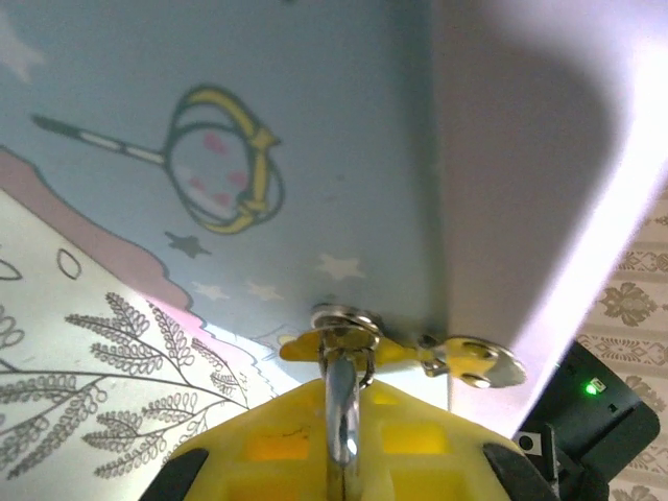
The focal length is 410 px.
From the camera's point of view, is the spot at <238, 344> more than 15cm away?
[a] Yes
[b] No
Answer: b
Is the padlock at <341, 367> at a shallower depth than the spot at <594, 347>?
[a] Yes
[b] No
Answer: a
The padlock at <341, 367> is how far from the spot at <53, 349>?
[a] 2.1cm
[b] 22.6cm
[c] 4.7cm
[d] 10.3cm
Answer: c
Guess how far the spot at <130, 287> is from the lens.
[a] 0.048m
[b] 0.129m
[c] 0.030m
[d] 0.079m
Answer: d
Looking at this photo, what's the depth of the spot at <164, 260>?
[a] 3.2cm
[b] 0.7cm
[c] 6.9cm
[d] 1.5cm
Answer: c
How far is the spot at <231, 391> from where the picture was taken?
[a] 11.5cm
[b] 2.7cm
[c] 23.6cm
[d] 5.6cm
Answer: a
